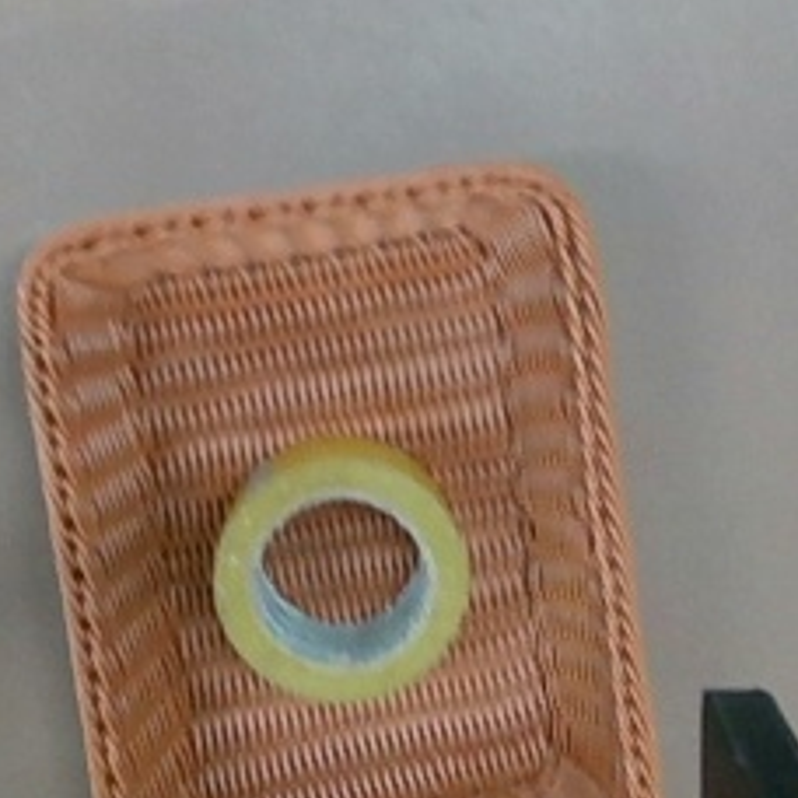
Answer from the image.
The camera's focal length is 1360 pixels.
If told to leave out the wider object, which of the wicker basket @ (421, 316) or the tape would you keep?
The tape.
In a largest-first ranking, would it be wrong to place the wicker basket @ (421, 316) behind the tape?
Yes.
